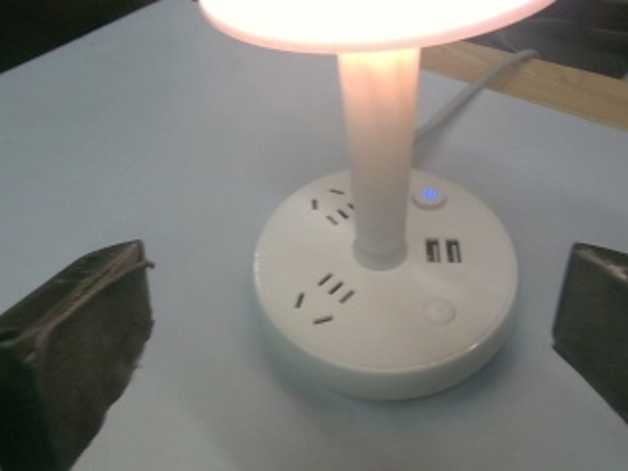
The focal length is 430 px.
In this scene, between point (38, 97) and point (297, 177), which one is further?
point (38, 97)

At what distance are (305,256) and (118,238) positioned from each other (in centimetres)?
12.8

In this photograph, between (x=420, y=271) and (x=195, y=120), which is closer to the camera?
(x=420, y=271)

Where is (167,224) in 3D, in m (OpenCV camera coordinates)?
(-0.088, -0.007, 0.256)

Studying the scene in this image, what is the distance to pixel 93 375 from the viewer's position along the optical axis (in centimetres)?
6.8

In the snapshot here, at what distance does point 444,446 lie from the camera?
0.162 metres

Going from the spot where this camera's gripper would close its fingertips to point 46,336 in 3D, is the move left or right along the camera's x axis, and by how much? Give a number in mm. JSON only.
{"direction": "left", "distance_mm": 44}

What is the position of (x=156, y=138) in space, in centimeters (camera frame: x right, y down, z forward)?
(-11.8, -7.3, 31.7)

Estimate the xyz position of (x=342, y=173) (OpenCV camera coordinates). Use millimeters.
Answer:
(15, -33, 226)

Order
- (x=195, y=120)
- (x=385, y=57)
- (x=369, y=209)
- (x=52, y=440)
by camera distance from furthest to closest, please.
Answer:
(x=195, y=120)
(x=369, y=209)
(x=385, y=57)
(x=52, y=440)

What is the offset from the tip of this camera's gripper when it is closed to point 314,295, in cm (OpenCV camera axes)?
(-0.7, 1.8, 6.5)

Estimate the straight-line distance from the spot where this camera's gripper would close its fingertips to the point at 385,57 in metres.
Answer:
0.054

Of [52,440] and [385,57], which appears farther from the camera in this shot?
[385,57]

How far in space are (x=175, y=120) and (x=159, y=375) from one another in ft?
0.689

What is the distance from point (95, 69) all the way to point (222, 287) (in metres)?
0.309

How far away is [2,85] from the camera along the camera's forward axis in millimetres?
406

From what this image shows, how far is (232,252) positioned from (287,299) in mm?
69

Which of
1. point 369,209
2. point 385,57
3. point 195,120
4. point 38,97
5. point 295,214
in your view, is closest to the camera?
point 385,57

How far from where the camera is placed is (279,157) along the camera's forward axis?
0.287 meters

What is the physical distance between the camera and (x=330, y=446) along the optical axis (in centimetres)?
16.6

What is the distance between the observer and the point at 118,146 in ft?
1.036

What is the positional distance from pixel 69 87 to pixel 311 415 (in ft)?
1.224

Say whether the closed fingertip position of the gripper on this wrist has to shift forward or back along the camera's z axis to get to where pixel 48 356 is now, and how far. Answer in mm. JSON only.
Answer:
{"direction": "back", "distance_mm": 54}

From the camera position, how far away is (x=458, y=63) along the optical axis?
1.245ft

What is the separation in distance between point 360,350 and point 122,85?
338 millimetres

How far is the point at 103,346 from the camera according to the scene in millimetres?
71

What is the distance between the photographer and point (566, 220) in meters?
0.227
